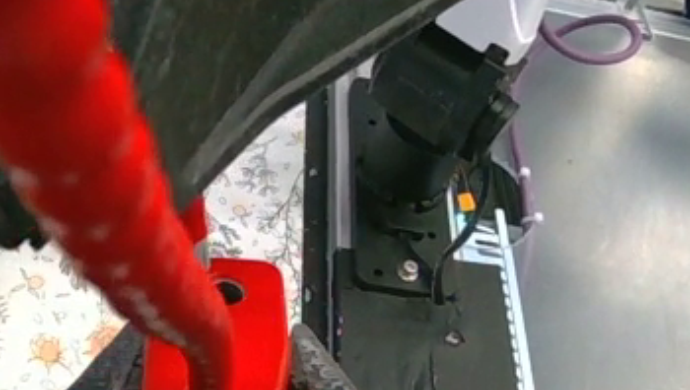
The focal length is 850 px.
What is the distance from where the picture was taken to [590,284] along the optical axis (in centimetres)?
63.0

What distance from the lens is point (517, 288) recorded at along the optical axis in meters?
0.608

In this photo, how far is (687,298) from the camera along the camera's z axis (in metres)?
0.650

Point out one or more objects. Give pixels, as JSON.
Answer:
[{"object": "red ribbed cable", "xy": [30, 50]}]

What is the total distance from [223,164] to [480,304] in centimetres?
51.1

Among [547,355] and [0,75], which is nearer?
[0,75]

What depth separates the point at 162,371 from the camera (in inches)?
4.14

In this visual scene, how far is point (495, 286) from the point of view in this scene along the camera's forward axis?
0.602 meters

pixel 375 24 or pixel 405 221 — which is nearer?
pixel 375 24

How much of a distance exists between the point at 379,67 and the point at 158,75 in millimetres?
471

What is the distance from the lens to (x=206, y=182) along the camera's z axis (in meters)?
0.089

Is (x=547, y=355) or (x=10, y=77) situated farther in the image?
(x=547, y=355)

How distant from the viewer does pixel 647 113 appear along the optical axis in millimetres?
780

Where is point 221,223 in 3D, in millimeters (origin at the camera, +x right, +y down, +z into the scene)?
(-85, 20, 571)

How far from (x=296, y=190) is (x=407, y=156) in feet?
0.274

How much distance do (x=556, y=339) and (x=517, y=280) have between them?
49 mm

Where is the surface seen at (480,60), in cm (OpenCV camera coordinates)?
(7.6, -7.8, 51.1)

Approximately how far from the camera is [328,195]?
2.016 feet
